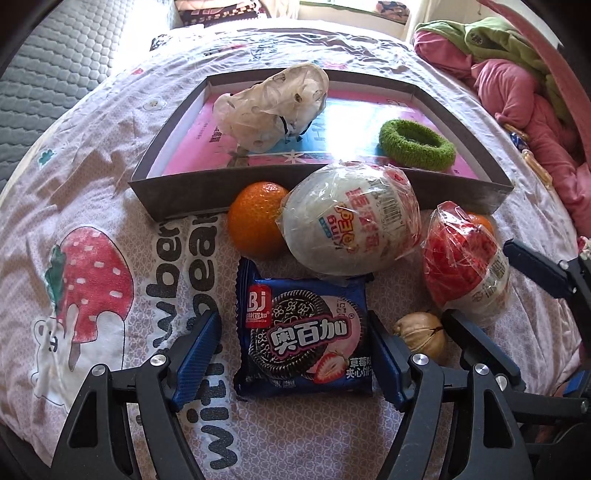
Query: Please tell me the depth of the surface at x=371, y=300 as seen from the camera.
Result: 12.0cm
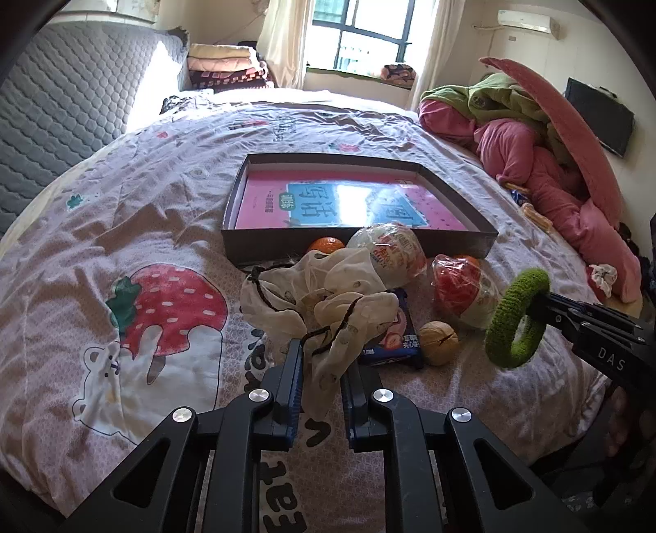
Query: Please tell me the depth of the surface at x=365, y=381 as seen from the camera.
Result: 8.9cm
